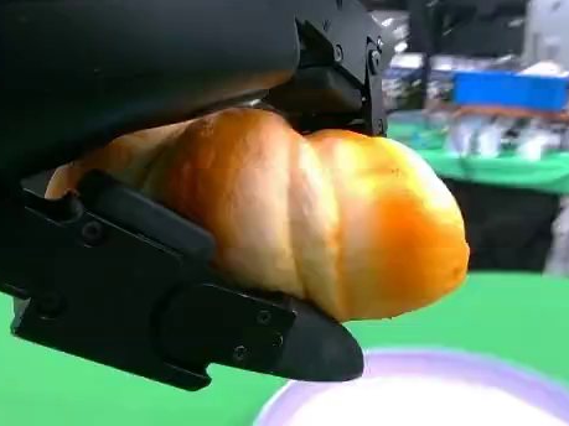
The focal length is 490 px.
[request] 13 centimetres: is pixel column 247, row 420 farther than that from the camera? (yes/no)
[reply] Yes.
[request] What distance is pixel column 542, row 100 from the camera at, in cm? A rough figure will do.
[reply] ~98 centimetres.
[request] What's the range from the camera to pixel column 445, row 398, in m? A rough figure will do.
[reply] ~0.29 metres.
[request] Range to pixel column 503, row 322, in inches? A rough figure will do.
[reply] ~17 inches.
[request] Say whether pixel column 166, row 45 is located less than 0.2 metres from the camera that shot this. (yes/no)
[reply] Yes.
